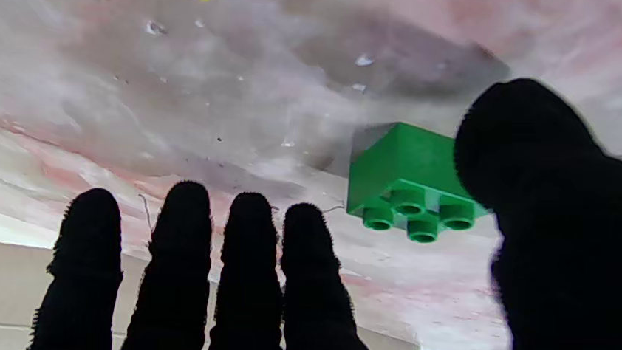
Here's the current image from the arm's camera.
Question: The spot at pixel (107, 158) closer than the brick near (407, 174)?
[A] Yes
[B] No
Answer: B

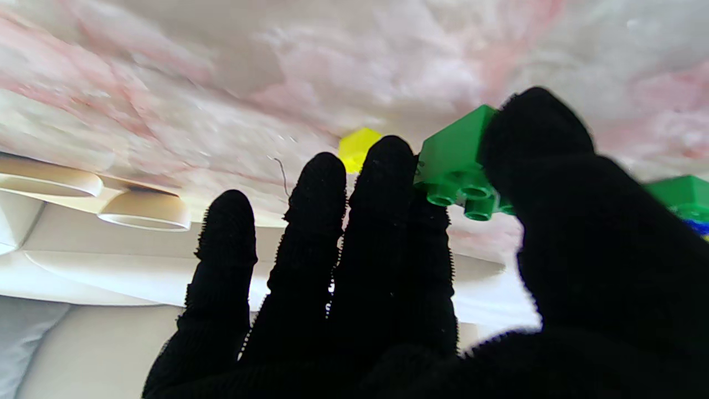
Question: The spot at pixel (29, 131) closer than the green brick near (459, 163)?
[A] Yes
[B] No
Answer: B

